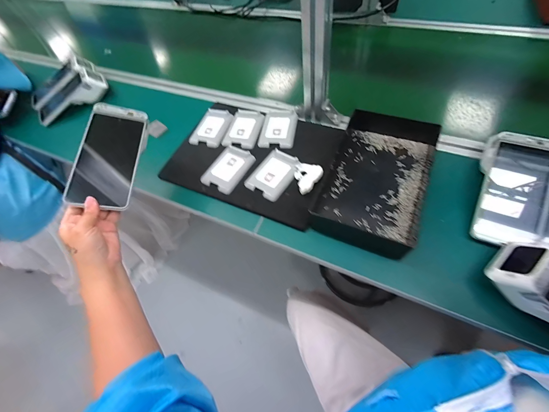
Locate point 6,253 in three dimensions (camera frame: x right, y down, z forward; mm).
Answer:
(-912, 161, 862)

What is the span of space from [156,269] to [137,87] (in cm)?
88.2

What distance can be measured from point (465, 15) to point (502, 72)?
0.849 feet

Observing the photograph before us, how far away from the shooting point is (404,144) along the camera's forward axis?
507 millimetres

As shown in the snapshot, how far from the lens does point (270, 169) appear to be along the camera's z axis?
20.00 inches

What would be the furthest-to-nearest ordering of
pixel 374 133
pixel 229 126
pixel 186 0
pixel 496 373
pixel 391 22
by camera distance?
pixel 186 0 → pixel 391 22 → pixel 229 126 → pixel 374 133 → pixel 496 373

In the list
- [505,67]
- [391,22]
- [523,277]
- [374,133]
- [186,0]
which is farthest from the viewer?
[186,0]

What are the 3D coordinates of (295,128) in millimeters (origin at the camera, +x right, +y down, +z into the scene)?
(48, -173, 563)

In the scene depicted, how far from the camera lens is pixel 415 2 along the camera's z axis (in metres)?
0.82

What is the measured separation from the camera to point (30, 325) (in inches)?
72.10

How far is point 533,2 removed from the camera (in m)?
0.70

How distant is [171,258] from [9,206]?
0.69m

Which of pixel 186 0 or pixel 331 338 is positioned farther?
pixel 186 0

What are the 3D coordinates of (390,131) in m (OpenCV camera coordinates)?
(0.238, -0.153, 0.517)

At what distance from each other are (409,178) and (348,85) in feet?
1.52

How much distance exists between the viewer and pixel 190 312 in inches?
50.19

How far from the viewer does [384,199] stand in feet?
1.49

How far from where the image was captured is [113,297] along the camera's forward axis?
326 mm

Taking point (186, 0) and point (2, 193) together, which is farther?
point (186, 0)

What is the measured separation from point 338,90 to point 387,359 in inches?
29.95

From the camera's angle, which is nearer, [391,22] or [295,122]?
[295,122]

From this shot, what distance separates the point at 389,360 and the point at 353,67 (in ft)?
2.93

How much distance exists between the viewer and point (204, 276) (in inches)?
51.89
